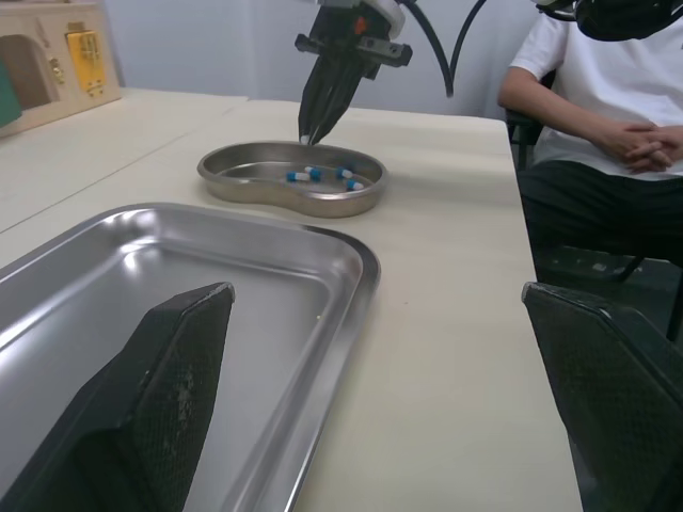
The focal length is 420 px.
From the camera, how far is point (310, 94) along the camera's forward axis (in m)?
0.361

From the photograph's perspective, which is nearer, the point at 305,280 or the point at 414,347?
the point at 414,347

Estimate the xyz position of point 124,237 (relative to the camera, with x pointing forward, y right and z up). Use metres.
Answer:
(0.306, -0.162, 0.013)

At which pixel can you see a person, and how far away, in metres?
[598,96], 0.973 metres

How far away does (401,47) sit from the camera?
31.9 centimetres

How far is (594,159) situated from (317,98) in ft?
2.827

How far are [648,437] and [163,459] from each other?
7.2 cm

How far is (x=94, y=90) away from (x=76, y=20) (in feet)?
0.291

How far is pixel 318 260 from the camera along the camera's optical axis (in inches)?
10.98

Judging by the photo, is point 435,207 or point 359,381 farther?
point 435,207

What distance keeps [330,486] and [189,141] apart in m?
0.446

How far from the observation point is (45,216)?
13.34 inches

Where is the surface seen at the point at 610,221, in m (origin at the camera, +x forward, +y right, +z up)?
(0.869, 0.551, 0.069)

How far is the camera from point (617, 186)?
854 mm

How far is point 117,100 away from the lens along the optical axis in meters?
0.660

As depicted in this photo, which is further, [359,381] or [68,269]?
[68,269]

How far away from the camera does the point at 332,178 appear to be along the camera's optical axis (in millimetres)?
409

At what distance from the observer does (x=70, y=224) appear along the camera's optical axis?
326 mm
